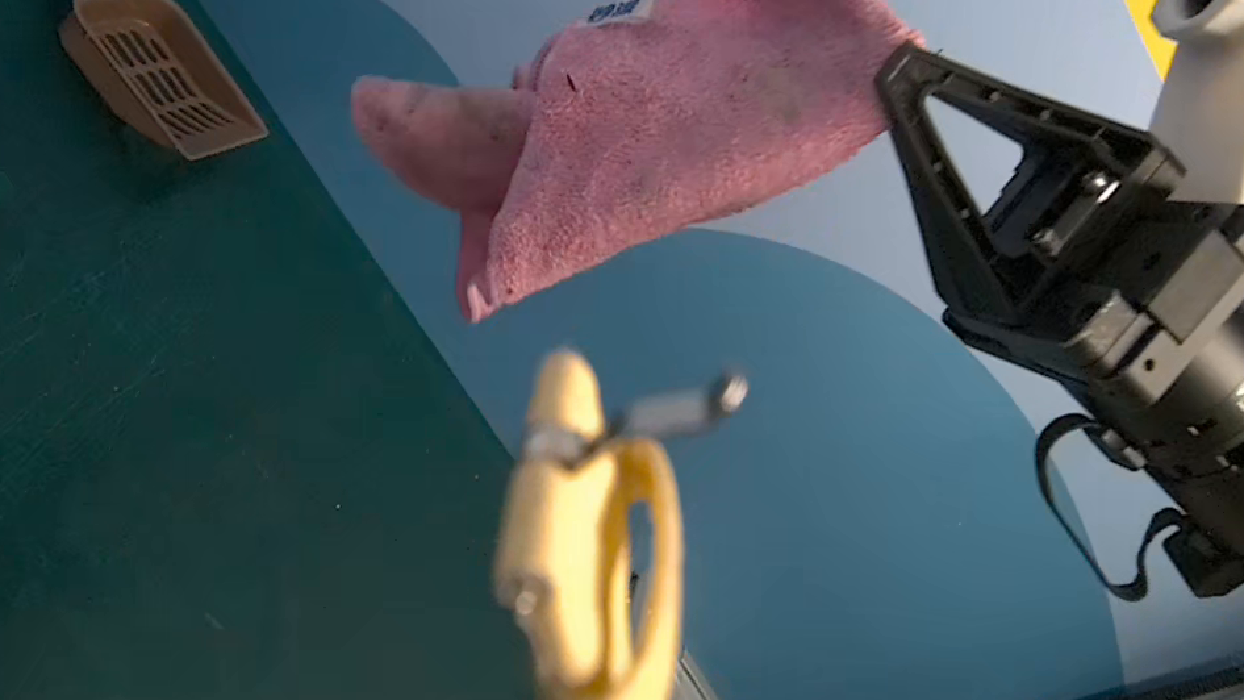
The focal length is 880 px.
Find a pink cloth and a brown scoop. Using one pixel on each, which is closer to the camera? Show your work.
Pink cloth: pixel (645, 115), depth ~ 28.3 cm
Brown scoop: pixel (157, 76), depth ~ 48.5 cm
Compare the depths: 28.3 < 48.5
Closer to the camera: pink cloth
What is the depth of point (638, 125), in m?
0.283
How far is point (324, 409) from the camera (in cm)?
50.2
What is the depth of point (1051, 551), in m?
0.654
